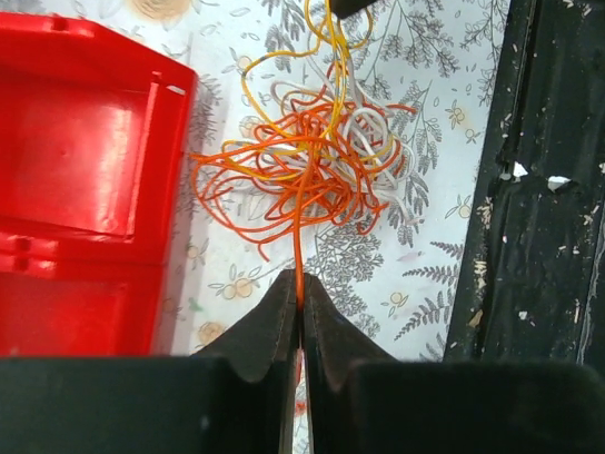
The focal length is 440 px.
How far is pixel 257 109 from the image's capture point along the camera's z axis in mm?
292

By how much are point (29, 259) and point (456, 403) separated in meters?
0.237

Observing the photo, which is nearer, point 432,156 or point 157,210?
point 157,210

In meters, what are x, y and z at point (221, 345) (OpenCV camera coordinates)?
(-0.016, 0.023, 0.084)

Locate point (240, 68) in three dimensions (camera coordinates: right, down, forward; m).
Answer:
(-0.042, -0.107, 0.294)

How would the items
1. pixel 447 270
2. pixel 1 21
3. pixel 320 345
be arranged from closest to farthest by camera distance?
1. pixel 320 345
2. pixel 1 21
3. pixel 447 270

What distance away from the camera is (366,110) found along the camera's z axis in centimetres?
27.6

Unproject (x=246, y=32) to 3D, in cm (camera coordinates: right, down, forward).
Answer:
(-3.8, -13.1, 29.4)

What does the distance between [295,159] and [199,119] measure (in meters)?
0.072

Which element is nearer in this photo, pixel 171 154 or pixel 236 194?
pixel 171 154

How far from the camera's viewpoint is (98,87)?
0.290 meters

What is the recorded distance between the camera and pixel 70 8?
0.977 ft

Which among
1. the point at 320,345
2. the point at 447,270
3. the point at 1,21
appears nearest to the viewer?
the point at 320,345

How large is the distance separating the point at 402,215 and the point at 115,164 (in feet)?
0.642

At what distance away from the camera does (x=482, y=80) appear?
0.951ft

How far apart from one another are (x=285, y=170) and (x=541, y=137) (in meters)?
0.174

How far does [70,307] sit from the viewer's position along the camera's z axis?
0.964ft

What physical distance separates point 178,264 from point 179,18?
0.547 ft

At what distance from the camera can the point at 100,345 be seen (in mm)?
293

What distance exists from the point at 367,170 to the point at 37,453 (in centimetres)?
26.2

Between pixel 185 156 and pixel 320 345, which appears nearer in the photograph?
pixel 320 345

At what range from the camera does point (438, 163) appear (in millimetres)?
290

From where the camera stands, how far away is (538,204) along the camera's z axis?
29.2 centimetres
